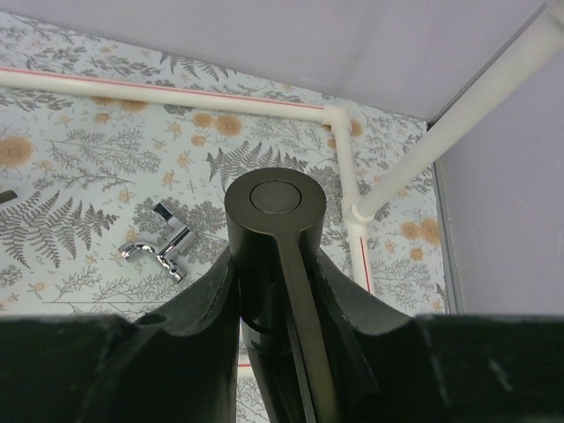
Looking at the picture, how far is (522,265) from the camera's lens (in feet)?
1.530

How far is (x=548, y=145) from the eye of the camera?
18.02 inches

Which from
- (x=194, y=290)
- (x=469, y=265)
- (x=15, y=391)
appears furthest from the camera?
(x=469, y=265)

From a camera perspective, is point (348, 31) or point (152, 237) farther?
point (348, 31)

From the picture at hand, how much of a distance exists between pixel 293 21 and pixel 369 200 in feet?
0.971

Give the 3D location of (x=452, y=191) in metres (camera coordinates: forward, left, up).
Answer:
(0.615, -0.308, 0.038)

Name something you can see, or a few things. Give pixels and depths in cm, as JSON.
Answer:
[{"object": "dark long-spout faucet", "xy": [167, 253], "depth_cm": 42.0}]

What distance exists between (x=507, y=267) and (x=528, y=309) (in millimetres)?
64

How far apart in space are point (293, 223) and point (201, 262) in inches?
14.38

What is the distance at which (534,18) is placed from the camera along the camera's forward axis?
48.5cm

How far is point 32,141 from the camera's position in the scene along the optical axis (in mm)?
455

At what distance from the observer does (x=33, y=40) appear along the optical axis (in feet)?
1.715

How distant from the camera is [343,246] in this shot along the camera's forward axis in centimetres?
50.2

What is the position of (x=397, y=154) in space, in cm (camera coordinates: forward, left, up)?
(60.3, -20.5, 10.2)

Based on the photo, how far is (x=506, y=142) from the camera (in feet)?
1.724

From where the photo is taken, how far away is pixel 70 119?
1.580 feet

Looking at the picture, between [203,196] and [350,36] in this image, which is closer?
[203,196]

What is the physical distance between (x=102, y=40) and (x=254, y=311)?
604mm
